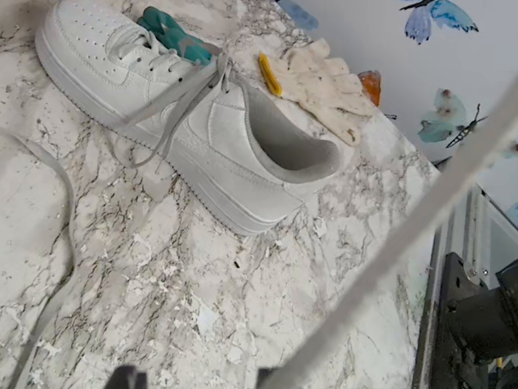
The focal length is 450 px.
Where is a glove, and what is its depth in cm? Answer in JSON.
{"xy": [312, 78], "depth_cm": 63.4}
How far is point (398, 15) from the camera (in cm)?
70.5
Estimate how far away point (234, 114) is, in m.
0.362
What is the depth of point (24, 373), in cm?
28.4
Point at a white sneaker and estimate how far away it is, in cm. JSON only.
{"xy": [183, 108], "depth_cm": 37.3}
